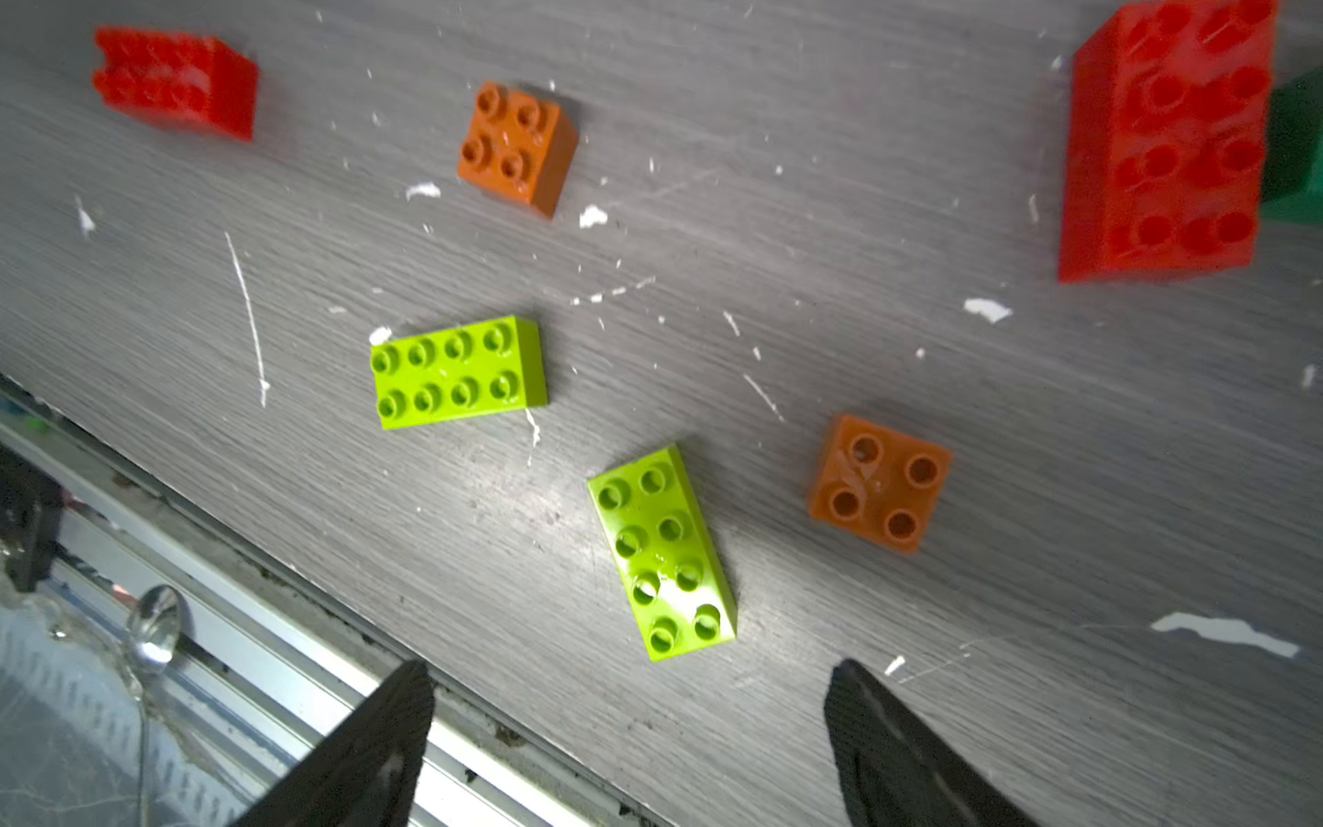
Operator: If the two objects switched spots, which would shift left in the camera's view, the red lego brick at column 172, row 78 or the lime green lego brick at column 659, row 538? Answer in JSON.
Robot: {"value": "the lime green lego brick"}
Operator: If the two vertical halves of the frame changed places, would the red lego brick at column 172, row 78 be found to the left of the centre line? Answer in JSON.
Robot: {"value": "no"}
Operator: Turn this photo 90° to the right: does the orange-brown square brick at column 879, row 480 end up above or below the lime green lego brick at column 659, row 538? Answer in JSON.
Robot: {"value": "below"}
